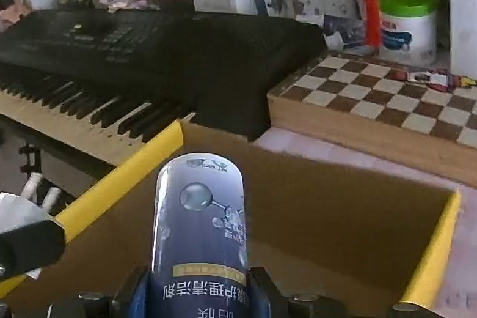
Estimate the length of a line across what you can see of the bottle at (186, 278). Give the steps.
True span ≈ 2.7 cm
Edge pixels: (150, 278), (246, 278)
Span in the image = 246 − 150 = 96 px
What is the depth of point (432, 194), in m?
0.258
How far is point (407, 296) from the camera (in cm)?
19.8
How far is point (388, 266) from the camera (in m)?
0.317
